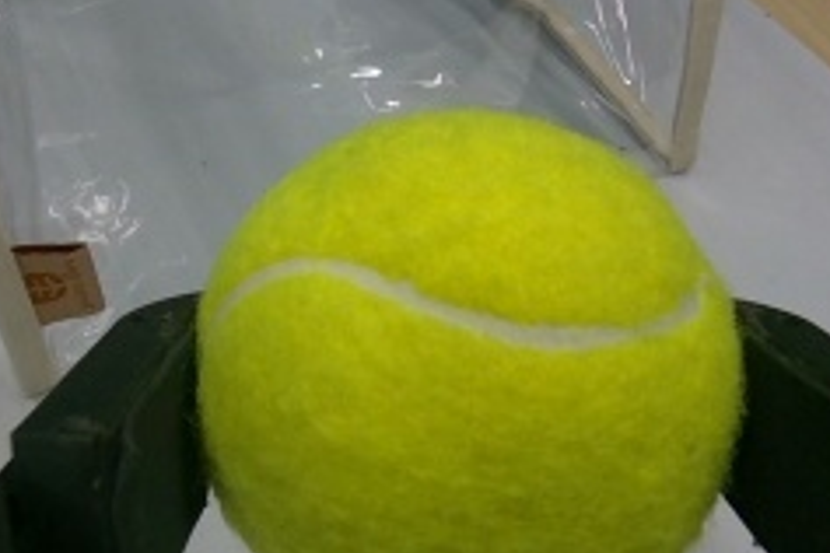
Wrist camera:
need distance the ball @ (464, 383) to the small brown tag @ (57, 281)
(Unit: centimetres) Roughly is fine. 16 cm
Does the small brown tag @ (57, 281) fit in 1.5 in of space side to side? yes
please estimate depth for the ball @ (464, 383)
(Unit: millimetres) 69 mm
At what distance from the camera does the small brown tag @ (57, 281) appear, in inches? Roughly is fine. 8 in
